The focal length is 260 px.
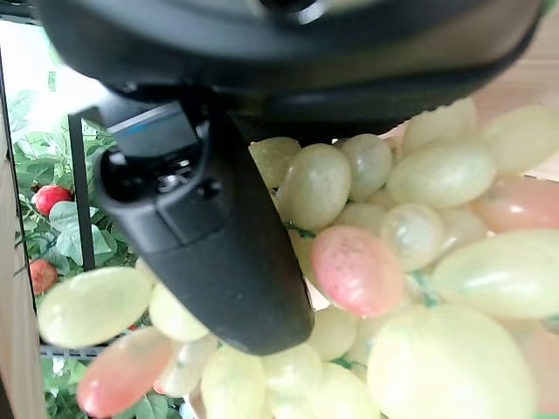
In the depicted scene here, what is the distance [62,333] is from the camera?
82mm

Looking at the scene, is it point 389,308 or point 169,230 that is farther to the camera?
point 389,308

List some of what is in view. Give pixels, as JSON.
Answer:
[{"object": "grapes", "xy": [393, 263]}]

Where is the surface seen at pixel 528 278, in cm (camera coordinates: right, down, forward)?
(7.0, 1.7, 7.2)

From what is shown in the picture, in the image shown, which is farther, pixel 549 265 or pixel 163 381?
pixel 163 381

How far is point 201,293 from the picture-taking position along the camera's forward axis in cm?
6.8

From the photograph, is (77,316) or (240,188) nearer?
(240,188)

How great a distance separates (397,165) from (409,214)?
1.9cm

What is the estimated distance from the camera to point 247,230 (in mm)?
62

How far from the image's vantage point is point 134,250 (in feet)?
0.211

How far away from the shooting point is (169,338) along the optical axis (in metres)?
0.100

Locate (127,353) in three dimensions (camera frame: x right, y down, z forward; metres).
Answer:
(-0.055, 0.050, 0.096)

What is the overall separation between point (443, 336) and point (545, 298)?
0.092ft

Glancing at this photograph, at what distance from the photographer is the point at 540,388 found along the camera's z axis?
6.8 cm

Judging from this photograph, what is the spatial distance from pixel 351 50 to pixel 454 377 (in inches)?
3.35

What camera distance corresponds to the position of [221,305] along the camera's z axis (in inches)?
2.76

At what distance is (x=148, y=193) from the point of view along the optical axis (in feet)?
0.190

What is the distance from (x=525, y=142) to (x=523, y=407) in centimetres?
8.6
